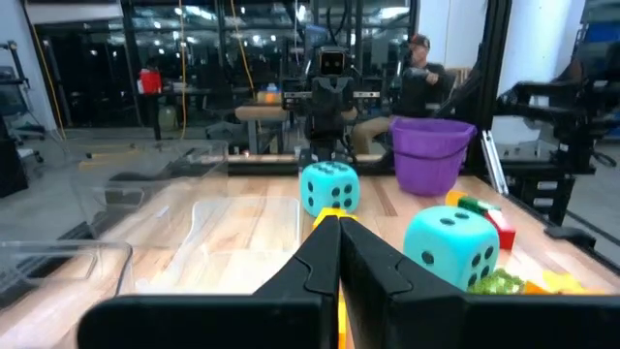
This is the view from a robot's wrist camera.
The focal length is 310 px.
<question>how far past the spot at (576, 153) is the spot at (62, 86), depth-wise</question>
<answer>approx. 157.6 in</answer>
<question>Which is closest to the camera between the spot at (417, 20) and the spot at (406, 159)?</question>
<answer>the spot at (406, 159)</answer>
<question>What's the depth of the spot at (470, 181) in this frame?</question>
<answer>approx. 28.2 in</answer>
